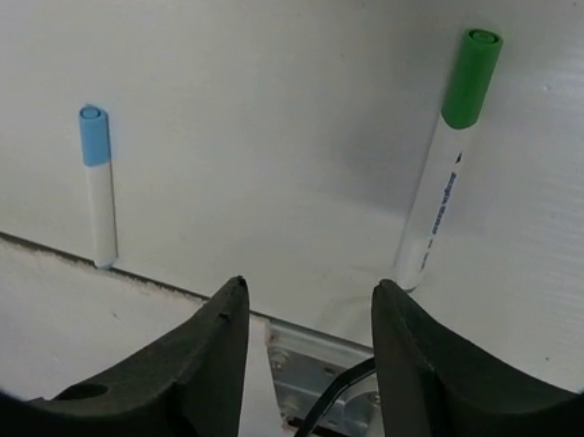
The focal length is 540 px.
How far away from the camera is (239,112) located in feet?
0.729

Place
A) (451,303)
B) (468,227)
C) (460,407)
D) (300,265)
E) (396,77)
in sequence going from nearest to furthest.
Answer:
(460,407)
(396,77)
(468,227)
(451,303)
(300,265)

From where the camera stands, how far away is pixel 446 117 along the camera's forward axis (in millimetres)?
178

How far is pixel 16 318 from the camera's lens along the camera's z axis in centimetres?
47.4

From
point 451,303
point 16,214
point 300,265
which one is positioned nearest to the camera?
point 451,303

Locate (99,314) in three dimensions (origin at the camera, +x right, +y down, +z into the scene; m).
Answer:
(-0.139, 0.070, 0.395)

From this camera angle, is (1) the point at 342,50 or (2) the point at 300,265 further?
(2) the point at 300,265

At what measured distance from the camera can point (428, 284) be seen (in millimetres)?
240

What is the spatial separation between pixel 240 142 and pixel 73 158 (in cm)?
11.2

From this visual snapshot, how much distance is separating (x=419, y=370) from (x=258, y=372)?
278 mm

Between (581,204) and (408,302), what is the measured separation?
0.332ft

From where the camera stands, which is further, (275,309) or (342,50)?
(275,309)

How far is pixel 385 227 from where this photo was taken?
0.230 metres

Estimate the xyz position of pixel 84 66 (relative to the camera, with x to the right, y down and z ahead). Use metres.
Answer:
(-0.093, -0.068, 0.243)

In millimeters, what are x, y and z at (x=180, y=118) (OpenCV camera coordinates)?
(-49, -45, 239)

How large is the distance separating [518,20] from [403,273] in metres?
0.119

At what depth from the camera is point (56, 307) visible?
42.1 centimetres

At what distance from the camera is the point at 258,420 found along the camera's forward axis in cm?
40.0

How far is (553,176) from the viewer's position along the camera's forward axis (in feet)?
0.593

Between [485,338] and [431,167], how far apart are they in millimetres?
100

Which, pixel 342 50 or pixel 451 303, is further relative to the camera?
pixel 451 303

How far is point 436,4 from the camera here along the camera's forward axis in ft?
0.527

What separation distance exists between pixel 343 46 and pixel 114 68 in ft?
0.358
